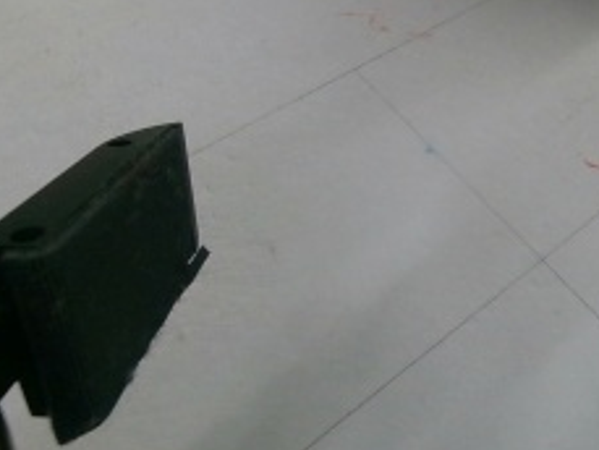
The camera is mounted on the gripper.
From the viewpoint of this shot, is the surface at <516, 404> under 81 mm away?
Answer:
No.
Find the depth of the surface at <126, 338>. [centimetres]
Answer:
It's about 8.3 cm away.
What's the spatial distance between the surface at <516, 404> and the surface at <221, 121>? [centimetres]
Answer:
Straight line: 12.4 cm.
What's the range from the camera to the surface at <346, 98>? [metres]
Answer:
It's 0.193 m away.
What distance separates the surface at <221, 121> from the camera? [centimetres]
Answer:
Around 19.1 cm.
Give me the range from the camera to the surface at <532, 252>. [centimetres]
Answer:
About 16.0 cm.
